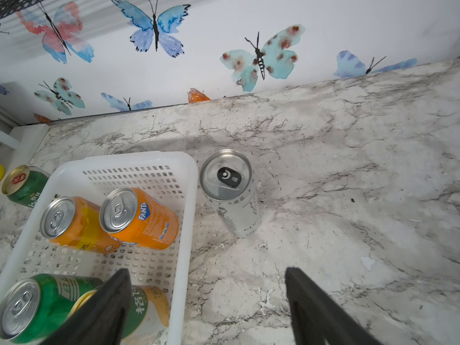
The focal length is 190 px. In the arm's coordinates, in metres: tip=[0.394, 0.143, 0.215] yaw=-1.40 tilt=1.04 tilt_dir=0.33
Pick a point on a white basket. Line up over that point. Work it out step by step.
White basket: at (164, 173)
Where the gripper would land: (244, 293)
Error right in the image ~ -0.098 m
Error up in the image ~ 0.147 m
Image right, in the arm's axes = (cos(yaw), sin(yaw)) = (cos(-1.40), sin(-1.40)) = (0.170, -0.985)
Image up, in the arm's axes = (-sin(yaw), cos(yaw)) = (0.985, 0.170)
Move = error right * image right + error up * image up = -0.098 * (0.170, -0.985) + 0.147 * (0.985, 0.170) = (0.128, 0.122) m
New position = tip + move = (0.394, 0.143) + (0.128, 0.122) = (0.522, 0.265) m
Distance to move = sqrt(0.128**2 + 0.122**2) = 0.177 m
Already lined up (within 0.02 m)? 0.177 >= 0.02, so no
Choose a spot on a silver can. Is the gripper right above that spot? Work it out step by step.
Silver can: at (227, 178)
Where the gripper would land: (244, 293)
Error right in the image ~ 0.006 m, ignoring height (the point only appears left of the landing spot because of the viewpoint)
Error up in the image ~ 0.087 m
Image right, in the arm's axes = (cos(yaw), sin(yaw)) = (cos(-1.40), sin(-1.40)) = (0.170, -0.985)
Image up, in the arm's axes = (-sin(yaw), cos(yaw)) = (0.985, 0.170)
Move = error right * image right + error up * image up = 0.006 * (0.170, -0.985) + 0.087 * (0.985, 0.170) = (0.087, 0.009) m
New position = tip + move = (0.394, 0.143) + (0.087, 0.009) = (0.481, 0.152) m
Distance to move = sqrt(0.087**2 + 0.009**2) = 0.087 m
Lined up (within 0.02 m)? 0.087 >= 0.02, so no
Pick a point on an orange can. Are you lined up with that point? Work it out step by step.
Orange can: at (139, 222)
Where the gripper would land: (244, 293)
Error right in the image ~ -0.106 m
Error up in the image ~ 0.066 m
Image right, in the arm's axes = (cos(yaw), sin(yaw)) = (cos(-1.40), sin(-1.40)) = (0.170, -0.985)
Image up, in the arm's axes = (-sin(yaw), cos(yaw)) = (0.985, 0.170)
Move = error right * image right + error up * image up = -0.106 * (0.170, -0.985) + 0.066 * (0.985, 0.170) = (0.047, 0.116) m
New position = tip + move = (0.394, 0.143) + (0.047, 0.116) = (0.441, 0.259) m
Distance to move = sqrt(0.047**2 + 0.116**2) = 0.125 m
Lined up (within 0.02 m)? 0.125 >= 0.02, so no
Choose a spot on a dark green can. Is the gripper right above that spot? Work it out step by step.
Dark green can: at (26, 180)
Where the gripper would land: (244, 293)
Error right in the image ~ -0.335 m
Error up in the image ~ 0.150 m
Image right, in the arm's axes = (cos(yaw), sin(yaw)) = (cos(-1.40), sin(-1.40)) = (0.170, -0.985)
Image up, in the arm's axes = (-sin(yaw), cos(yaw)) = (0.985, 0.170)
Move = error right * image right + error up * image up = -0.335 * (0.170, -0.985) + 0.150 * (0.985, 0.170) = (0.091, 0.355) m
New position = tip + move = (0.394, 0.143) + (0.091, 0.355) = (0.485, 0.498) m
Distance to move = sqrt(0.091**2 + 0.355**2) = 0.366 m
Lined up (within 0.02 m)? 0.366 >= 0.02, so no
